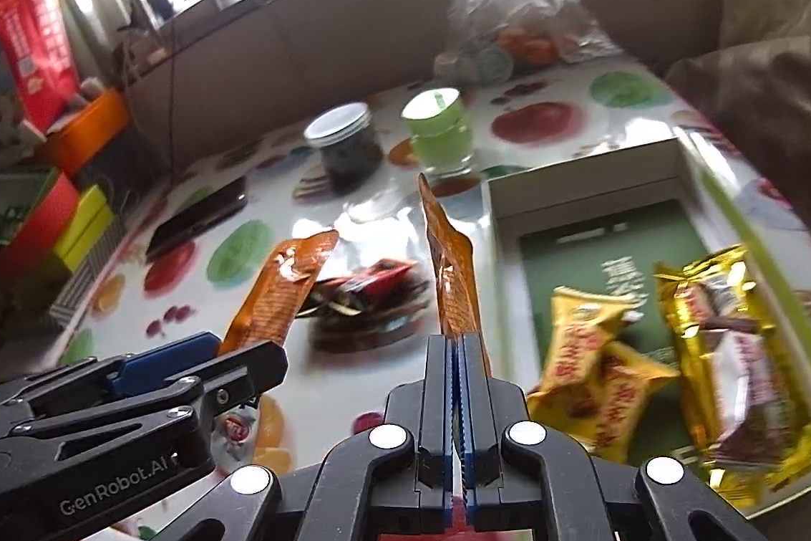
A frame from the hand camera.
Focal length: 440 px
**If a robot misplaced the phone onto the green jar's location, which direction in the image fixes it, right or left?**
Left

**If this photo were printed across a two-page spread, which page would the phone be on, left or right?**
Left

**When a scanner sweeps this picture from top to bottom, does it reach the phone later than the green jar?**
Yes

